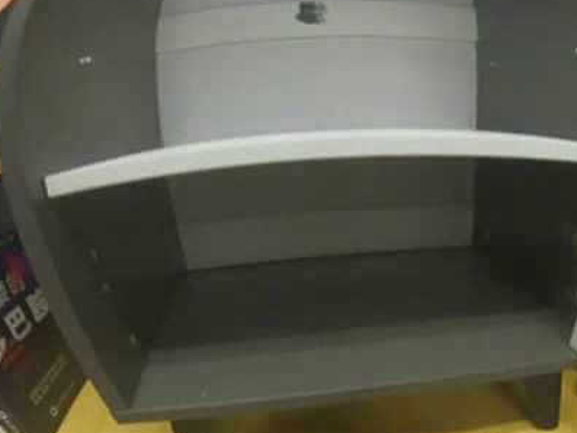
Is the small dark cabinet near (317, 250) nearer to the camera than the dark grey cabinet near (329, 352), or the other way round?
dark grey cabinet
Estimate the camera's range to point (513, 390). Report lengths in millimetres.
439
Distance of point (490, 265) from the lens? Report lengths in millimetres.
575
